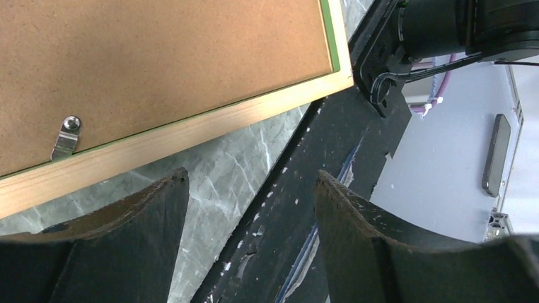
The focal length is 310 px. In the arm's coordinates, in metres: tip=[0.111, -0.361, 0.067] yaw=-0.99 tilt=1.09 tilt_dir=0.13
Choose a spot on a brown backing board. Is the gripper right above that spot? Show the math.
Brown backing board: pixel (130, 48)
Where the gripper would land: (197, 168)
Offset right in the picture ≈ -0.048 m
Offset up in the picture ≈ 0.062 m
Picture right, in the arm's axes = (cos(yaw), sin(yaw)) = (cos(-0.99), sin(-0.99)) = (0.549, -0.836)
Picture up, in the arm's axes = (-sin(yaw), cos(yaw)) = (0.836, 0.549)
Move = offset right × picture right + offset up × picture up = -0.048 × (0.549, -0.836) + 0.062 × (0.836, 0.549) = (0.025, 0.074) m
Target = tip + move = (0.111, -0.361) + (0.025, 0.074) = (0.136, -0.287) m
Distance to move = √(0.025² + 0.074²) = 0.078 m
Lined up (within 0.02 m)? 0.078 ≥ 0.02, so no
